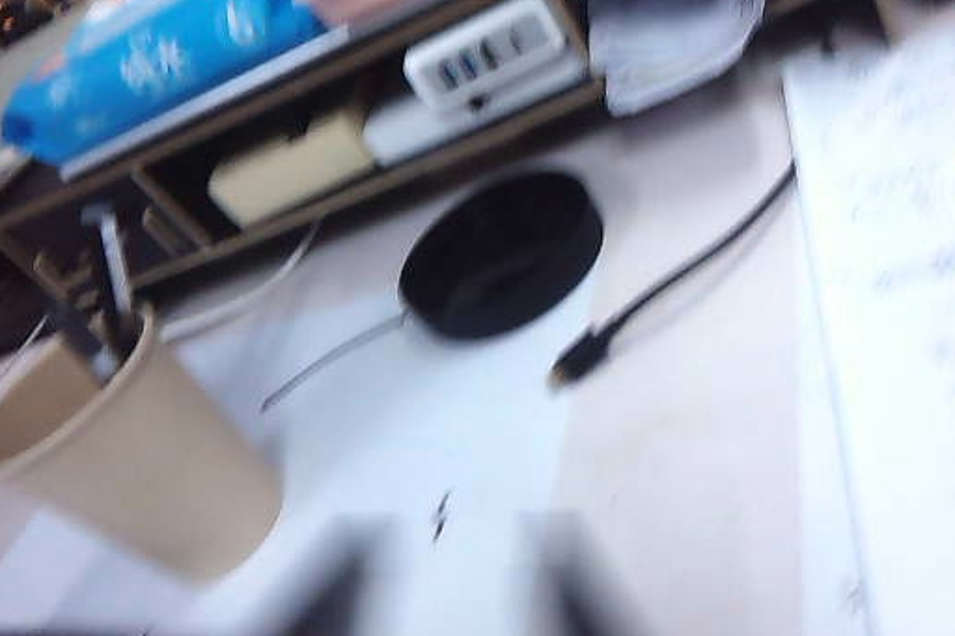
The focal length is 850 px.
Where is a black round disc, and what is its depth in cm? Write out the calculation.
Location: (500, 252)
Edge pixels: (413, 315), (592, 201)
Size in pixels = sqrt((592 - 413)**2 + (315 - 201)**2) = 212 px
Physical size ~ 9.3 cm
Distance from the camera = focal length * physical size / size in pixels = 850 * 9.3 / 212 = 37.3 cm
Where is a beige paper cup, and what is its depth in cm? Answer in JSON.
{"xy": [124, 459], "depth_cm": 28.9}
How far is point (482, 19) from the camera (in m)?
0.388
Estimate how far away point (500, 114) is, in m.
0.427
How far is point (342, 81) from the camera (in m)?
0.470
